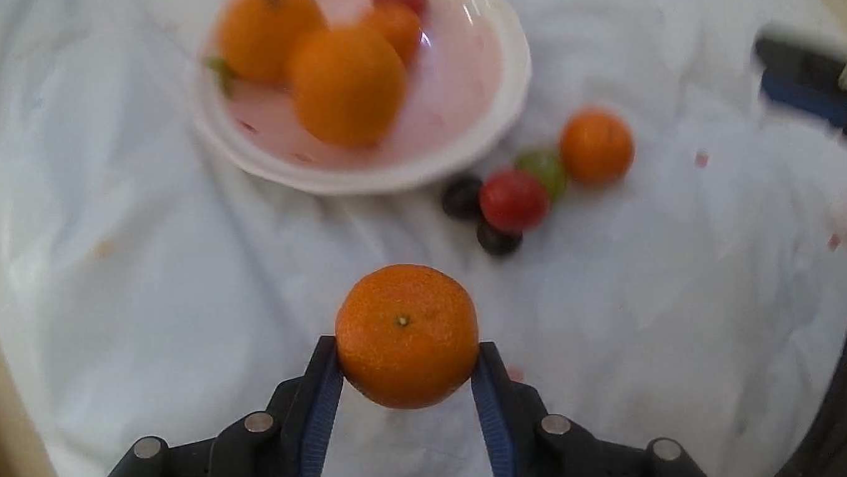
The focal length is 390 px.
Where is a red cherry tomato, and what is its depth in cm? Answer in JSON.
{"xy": [513, 197], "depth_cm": 16.8}
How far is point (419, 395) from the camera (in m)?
0.102
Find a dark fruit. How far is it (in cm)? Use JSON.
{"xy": [460, 197], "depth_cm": 18.9}
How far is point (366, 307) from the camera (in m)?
0.107
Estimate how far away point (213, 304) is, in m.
0.168
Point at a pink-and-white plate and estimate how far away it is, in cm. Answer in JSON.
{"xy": [471, 70], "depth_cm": 21.6}
